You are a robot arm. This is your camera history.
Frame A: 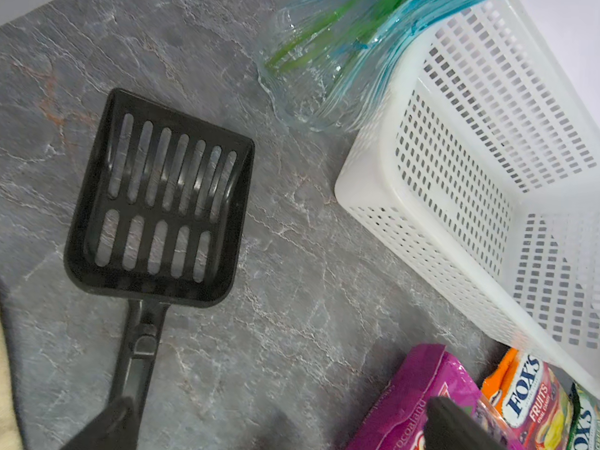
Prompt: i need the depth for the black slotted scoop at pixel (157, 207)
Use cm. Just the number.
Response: 21.6

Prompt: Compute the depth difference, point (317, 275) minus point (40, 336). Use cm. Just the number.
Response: 11.2

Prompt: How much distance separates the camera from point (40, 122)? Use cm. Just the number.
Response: 19.1

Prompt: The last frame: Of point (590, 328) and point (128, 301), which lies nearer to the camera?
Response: point (128, 301)

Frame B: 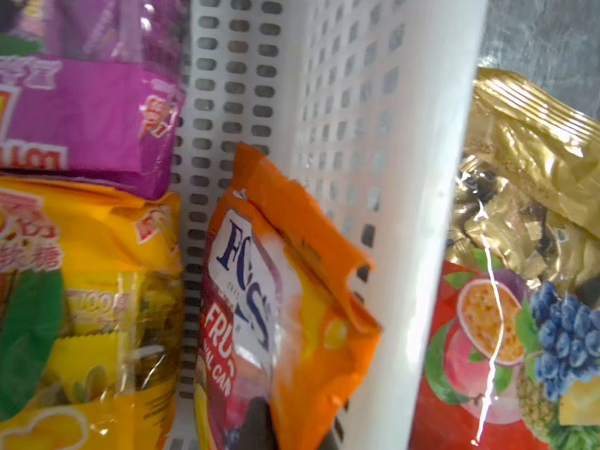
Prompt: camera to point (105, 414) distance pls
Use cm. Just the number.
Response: 12.2

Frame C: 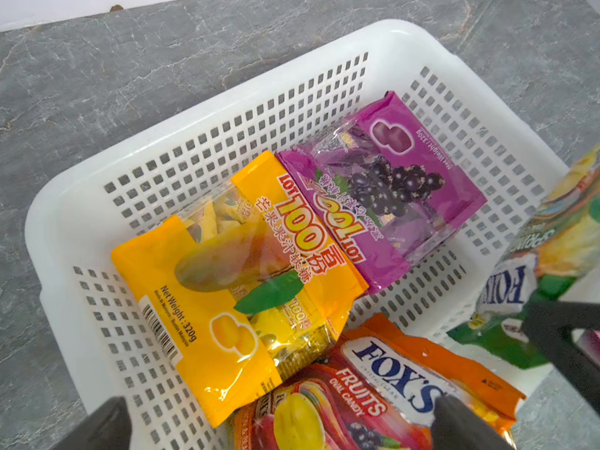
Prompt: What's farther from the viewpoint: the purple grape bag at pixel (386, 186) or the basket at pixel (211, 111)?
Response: purple grape bag

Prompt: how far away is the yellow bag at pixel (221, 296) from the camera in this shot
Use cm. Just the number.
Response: 21.9

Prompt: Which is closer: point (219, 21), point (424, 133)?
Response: point (424, 133)

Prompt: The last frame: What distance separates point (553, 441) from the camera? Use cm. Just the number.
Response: 29.6

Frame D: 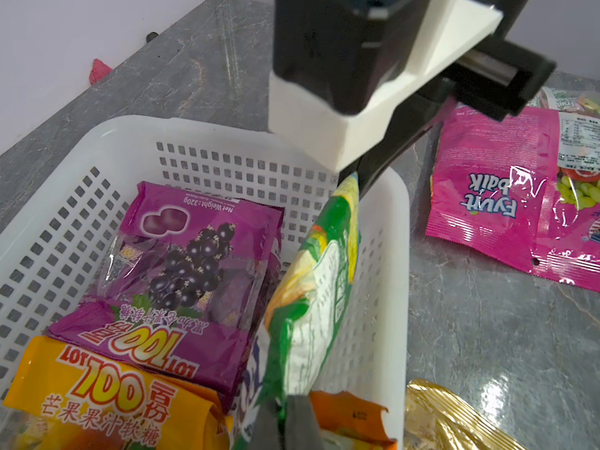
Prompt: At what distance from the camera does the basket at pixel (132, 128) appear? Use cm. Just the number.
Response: 26.7

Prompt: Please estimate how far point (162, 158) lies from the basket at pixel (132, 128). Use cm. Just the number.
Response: 3.2

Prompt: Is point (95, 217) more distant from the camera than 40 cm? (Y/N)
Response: N

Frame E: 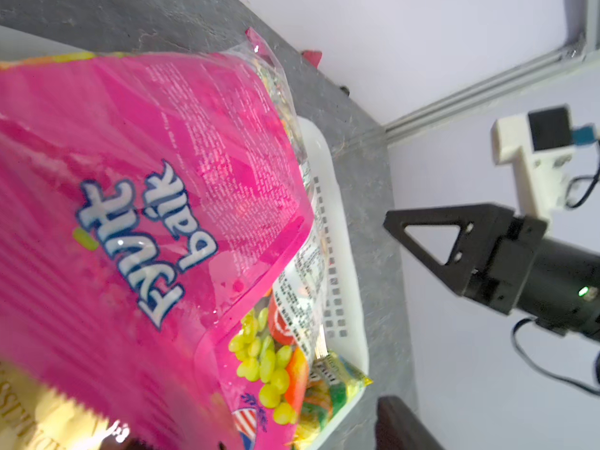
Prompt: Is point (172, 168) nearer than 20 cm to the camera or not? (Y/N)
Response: Y

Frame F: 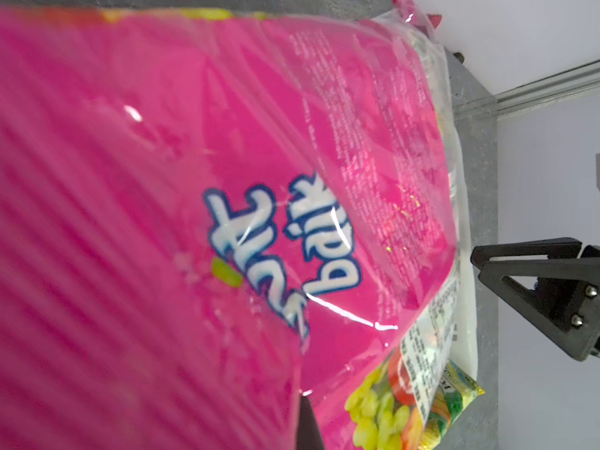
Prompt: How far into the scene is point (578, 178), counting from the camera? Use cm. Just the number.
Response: 65.8

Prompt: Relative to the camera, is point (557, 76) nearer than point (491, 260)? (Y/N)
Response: N

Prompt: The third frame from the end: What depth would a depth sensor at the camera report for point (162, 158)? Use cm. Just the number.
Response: 28.2

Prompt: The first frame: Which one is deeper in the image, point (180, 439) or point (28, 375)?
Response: point (180, 439)

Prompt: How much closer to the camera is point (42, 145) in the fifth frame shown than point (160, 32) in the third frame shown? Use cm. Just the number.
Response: 31.3

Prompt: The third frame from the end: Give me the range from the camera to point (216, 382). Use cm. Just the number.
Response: 19.3

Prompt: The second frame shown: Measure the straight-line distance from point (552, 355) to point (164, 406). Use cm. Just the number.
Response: 18.7

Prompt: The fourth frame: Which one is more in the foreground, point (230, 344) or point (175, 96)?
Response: point (230, 344)

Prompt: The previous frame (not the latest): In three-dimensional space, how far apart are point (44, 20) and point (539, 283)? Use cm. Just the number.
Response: 40.6

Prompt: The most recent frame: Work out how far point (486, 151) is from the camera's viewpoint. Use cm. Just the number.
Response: 68.9

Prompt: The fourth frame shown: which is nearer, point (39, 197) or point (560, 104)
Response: point (39, 197)

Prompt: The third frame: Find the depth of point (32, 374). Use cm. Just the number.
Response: 24.1

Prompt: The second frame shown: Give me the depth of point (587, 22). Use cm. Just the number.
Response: 18.5

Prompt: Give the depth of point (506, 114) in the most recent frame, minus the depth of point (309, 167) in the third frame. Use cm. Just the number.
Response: 47.9

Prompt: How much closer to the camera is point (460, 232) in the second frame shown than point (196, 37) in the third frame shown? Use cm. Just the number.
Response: 23.5

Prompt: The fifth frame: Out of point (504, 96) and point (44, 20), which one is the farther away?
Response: point (504, 96)

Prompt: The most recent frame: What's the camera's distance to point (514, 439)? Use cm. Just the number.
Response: 68.6

